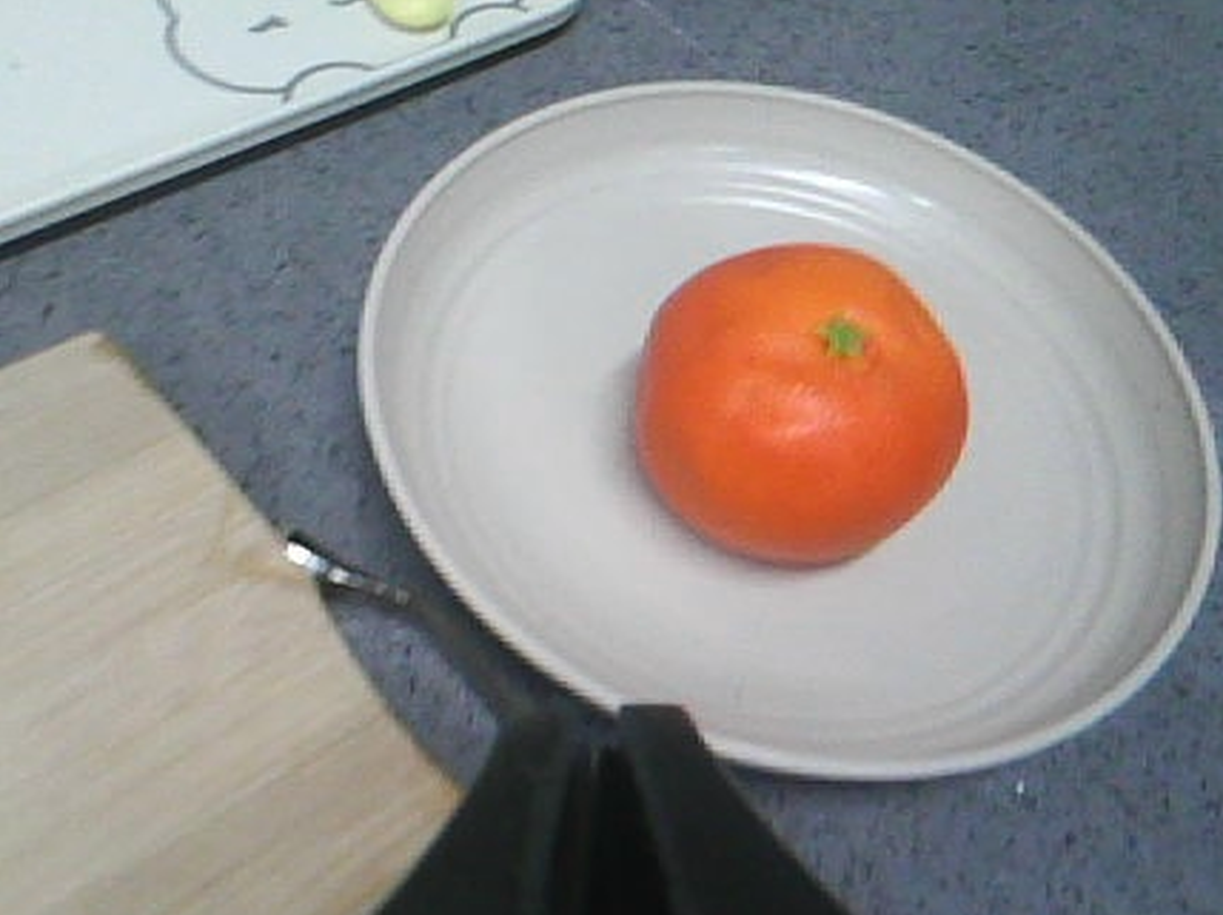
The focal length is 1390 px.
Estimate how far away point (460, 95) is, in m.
0.395
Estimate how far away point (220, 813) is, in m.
0.251
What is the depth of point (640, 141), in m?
0.371
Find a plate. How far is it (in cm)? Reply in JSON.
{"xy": [1036, 594], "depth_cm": 32.5}
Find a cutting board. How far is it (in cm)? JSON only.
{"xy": [49, 779], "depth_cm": 25.0}
